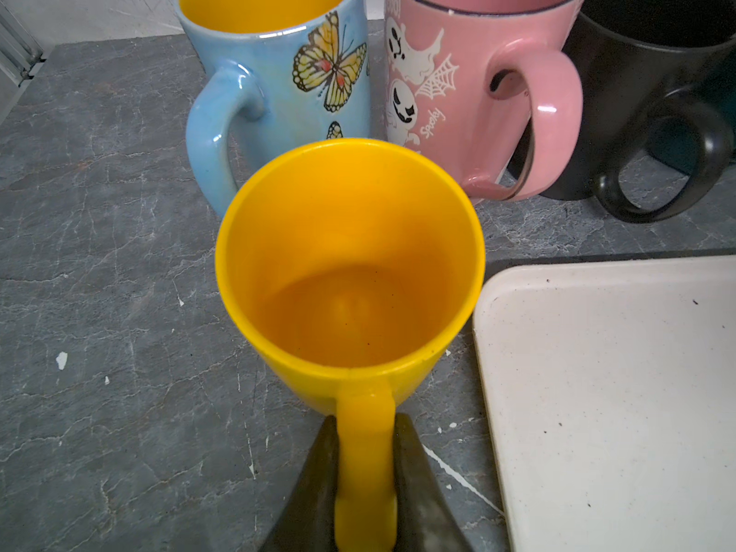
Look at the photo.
The segment joining the grey stone-look tabletop near <70, 286> and the pink ghost mug near <443, 86> has a length of 0.257 meters.
The camera is separated from the pink ghost mug near <443, 86> by 0.134 meters.
The depth of the grey stone-look tabletop near <70, 286> exceeds that of the blue butterfly mug near <290, 81> by 0.077 meters.
The camera sees the surface at <488, 405> at a depth of 0.156 meters.
distance from the surface at <445, 158> to the blue butterfly mug near <290, 81> is roughly 0.087 meters
Between the surface at <484, 427> and the surface at <194, 226>, the distance is 0.221 meters.
From the lens, the surface at <484, 427> is about 0.161 meters away.
The surface at <445, 158> sits 0.169 meters from the camera.
